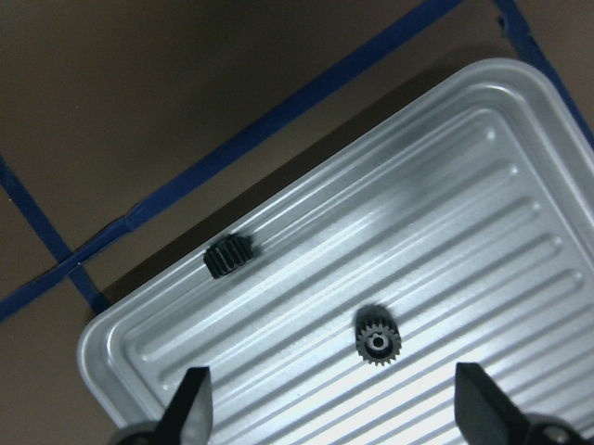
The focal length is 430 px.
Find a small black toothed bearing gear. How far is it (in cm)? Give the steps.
Location: (378, 343)
Endpoints: (378, 305), (378, 363)
Apparent span = 363 − 305 = 58 px
Real span ≈ 2.8 cm
Depth = focal length × real span ÷ apparent span = 430 × 2.8 ÷ 58 = 20.8 cm
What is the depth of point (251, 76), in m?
0.20
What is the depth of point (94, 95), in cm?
21.2
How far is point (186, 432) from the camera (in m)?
0.12
